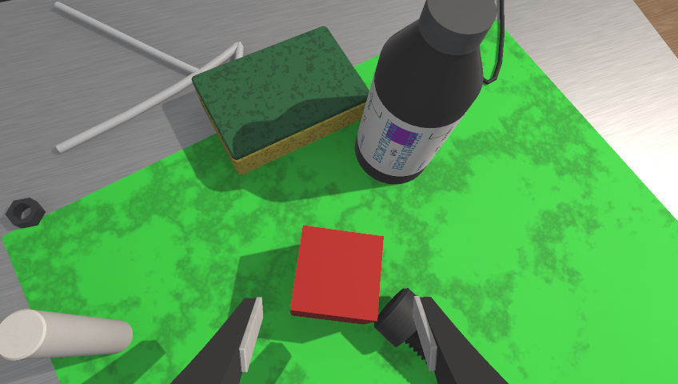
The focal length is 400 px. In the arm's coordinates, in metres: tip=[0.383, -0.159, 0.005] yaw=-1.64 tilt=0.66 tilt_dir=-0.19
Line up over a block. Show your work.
Block: at (337, 276)
Where the gripper would land if it went straight down: (333, 310)
Gap right in the picture ≈ 0.003 m
Gap up in the picture ≈ 0.017 m
Picture right, in the arm's axes = (cos(yaw), sin(yaw)) = (cos(-1.64), sin(-1.64)) = (-0.069, -0.998)
Picture up, in the arm's axes = (-sin(yaw), cos(yaw)) = (0.998, -0.069)
Move = gap right * picture right + gap up * picture up = 0.003 * (-0.069, -0.998) + 0.017 * (0.998, -0.069) = (0.017, -0.004) m
New position = tip + move = (0.383, -0.159) + (0.017, -0.004) = (0.400, -0.163) m
Length of the move = sqrt(0.017^2 + (-0.004)^2) = 0.017 m
Lined up to begin with (within 0.02 m)? 0.017 < 0.02, so yes
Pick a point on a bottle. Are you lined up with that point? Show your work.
Bottle: at (422, 88)
Where the gripper would land if it went straight down: (333, 310)
Gap right in the picture ≈ 0.038 m
Gap up in the picture ≈ 0.097 m
Picture right, in the arm's axes = (cos(yaw), sin(yaw)) = (cos(-1.64), sin(-1.64)) = (-0.069, -0.998)
Picture up, in the arm's axes = (-sin(yaw), cos(yaw)) = (0.998, -0.069)
Move = gap right * picture right + gap up * picture up = 0.038 * (-0.069, -0.998) + 0.097 * (0.998, -0.069) = (0.094, -0.045) m
New position = tip + move = (0.383, -0.159) + (0.094, -0.045) = (0.477, -0.204) m
Length of the move = sqrt(0.094^2 + (-0.045)^2) = 0.104 m
Lined up (within 0.02 m)? 0.104 >= 0.02, so no
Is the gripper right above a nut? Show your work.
Nut: at (18, 210)
Where the gripper would land if it went straight down: (333, 310)
Gap right in the picture ≈ -0.194 m
Gap up in the picture ≈ 0.064 m
Picture right, in the arm's axes = (cos(yaw), sin(yaw)) = (cos(-1.64), sin(-1.64)) = (-0.069, -0.998)
Picture up, in the arm's axes = (-sin(yaw), cos(yaw)) = (0.998, -0.069)
Move = gap right * picture right + gap up * picture up = -0.194 * (-0.069, -0.998) + 0.064 * (0.998, -0.069) = (0.077, 0.189) m
New position = tip + move = (0.383, -0.159) + (0.077, 0.189) = (0.460, 0.030) m
Length of the move = sqrt(0.077^2 + 0.189^2) = 0.204 m
Lined up (within 0.02 m)? 0.204 >= 0.02, so no
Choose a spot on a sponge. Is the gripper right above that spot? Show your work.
Sponge: at (281, 98)
Where the gripper would land if it went straight down: (333, 310)
Gap right in the picture ≈ -0.032 m
Gap up in the picture ≈ 0.136 m
Picture right, in the arm's axes = (cos(yaw), sin(yaw)) = (cos(-1.64), sin(-1.64)) = (-0.069, -0.998)
Picture up, in the arm's axes = (-sin(yaw), cos(yaw)) = (0.998, -0.069)
Move = gap right * picture right + gap up * picture up = -0.032 * (-0.069, -0.998) + 0.136 * (0.998, -0.069) = (0.138, 0.023) m
New position = tip + move = (0.383, -0.159) + (0.138, 0.023) = (0.521, -0.136) m
Length of the move = sqrt(0.138^2 + 0.023^2) = 0.140 m
Lined up (within 0.02 m)? 0.140 >= 0.02, so no
